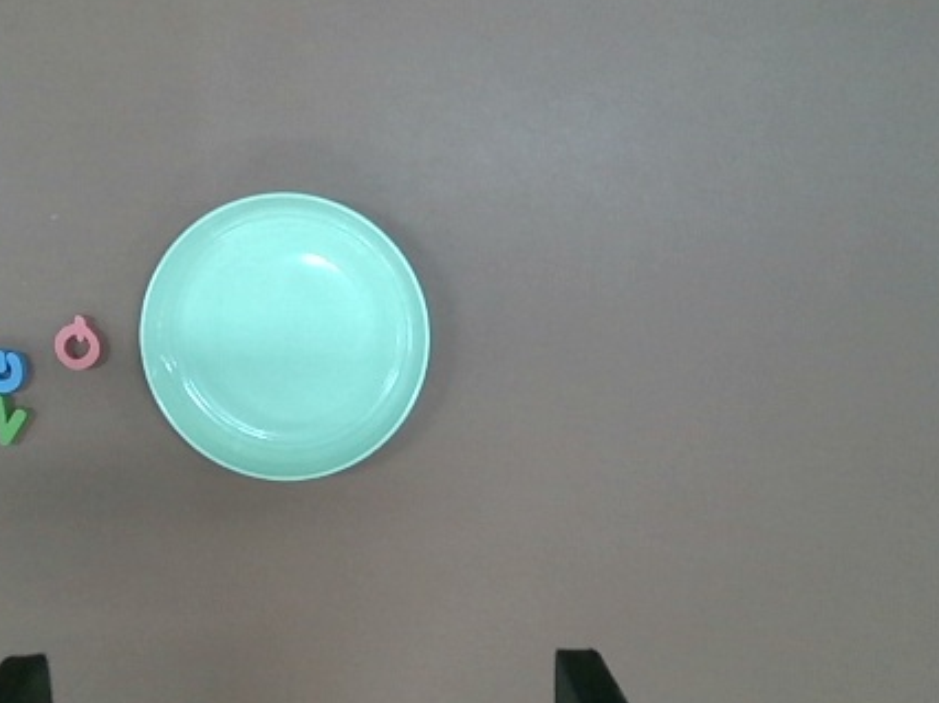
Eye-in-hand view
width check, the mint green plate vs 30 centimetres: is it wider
no
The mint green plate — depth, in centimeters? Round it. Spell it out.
sixty centimetres
